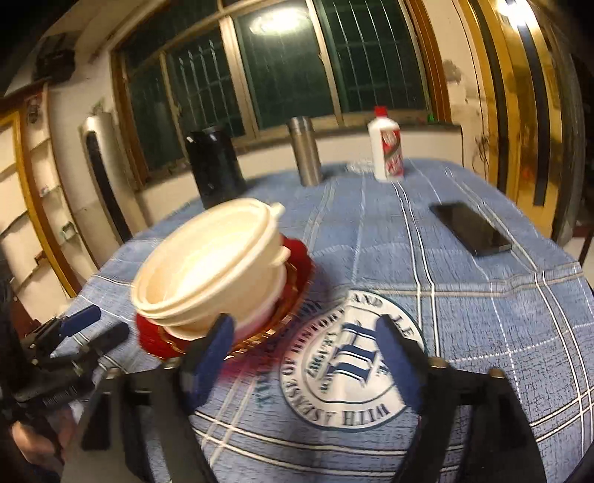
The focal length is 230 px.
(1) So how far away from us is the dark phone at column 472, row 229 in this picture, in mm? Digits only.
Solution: 264
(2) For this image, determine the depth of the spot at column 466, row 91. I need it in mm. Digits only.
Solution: 864
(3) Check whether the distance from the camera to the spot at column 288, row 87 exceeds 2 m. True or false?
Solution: False
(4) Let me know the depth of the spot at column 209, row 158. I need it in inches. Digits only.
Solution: 21.9
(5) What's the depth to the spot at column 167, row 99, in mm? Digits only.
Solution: 1398
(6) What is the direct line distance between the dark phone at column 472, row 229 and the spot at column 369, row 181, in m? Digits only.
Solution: 0.315
